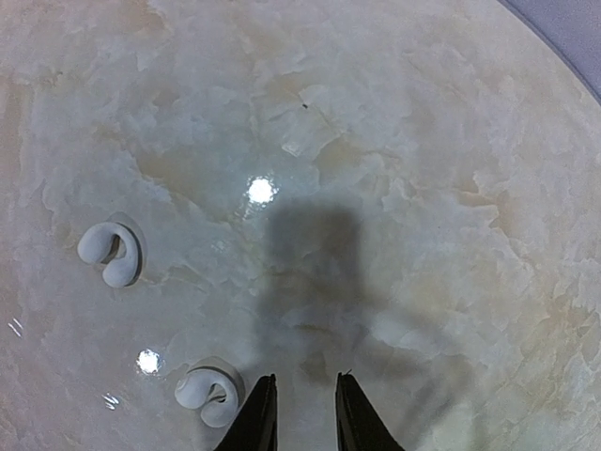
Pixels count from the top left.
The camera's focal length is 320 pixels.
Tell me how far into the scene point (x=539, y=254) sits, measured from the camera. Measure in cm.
13.3 centimeters
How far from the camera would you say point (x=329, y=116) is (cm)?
12.6 centimeters
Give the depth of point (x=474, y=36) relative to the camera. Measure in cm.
13.0 centimeters
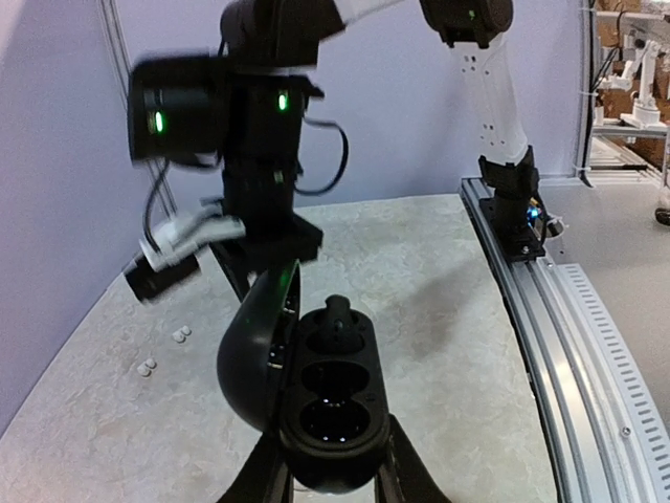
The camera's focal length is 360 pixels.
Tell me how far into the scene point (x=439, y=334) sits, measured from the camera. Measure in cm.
40.6 centimeters
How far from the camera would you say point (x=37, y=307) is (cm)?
46.1 centimeters
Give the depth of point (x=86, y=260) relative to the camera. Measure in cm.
59.3 centimeters
